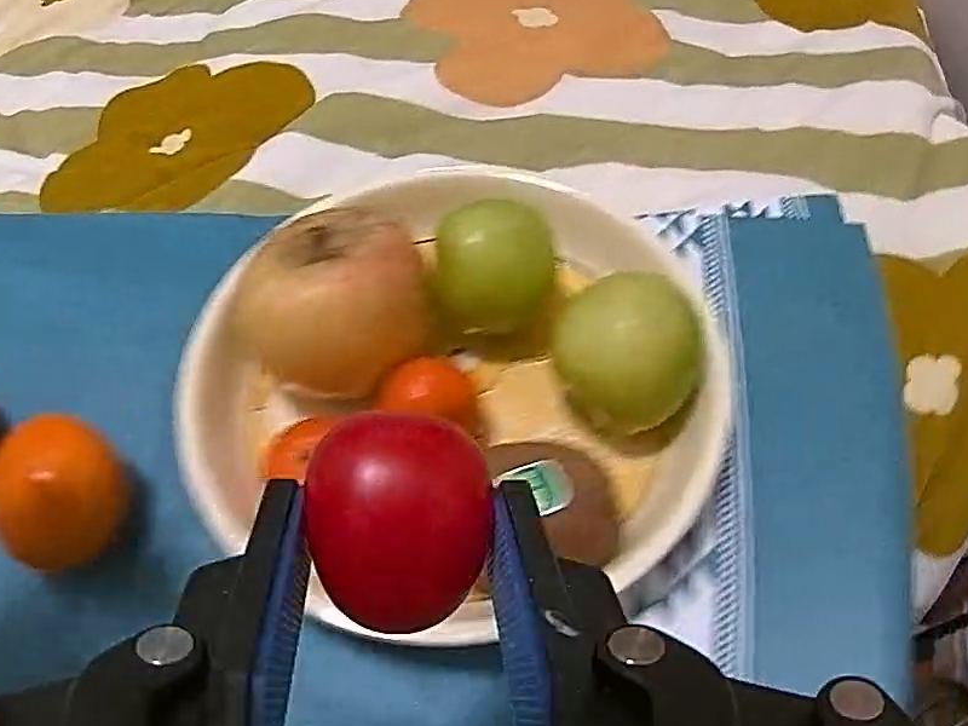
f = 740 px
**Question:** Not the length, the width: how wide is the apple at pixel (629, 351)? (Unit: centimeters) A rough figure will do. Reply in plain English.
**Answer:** That'd be about 5 cm.

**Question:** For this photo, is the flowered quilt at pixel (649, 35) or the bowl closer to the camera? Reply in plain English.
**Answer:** Pretty sure it's the bowl.

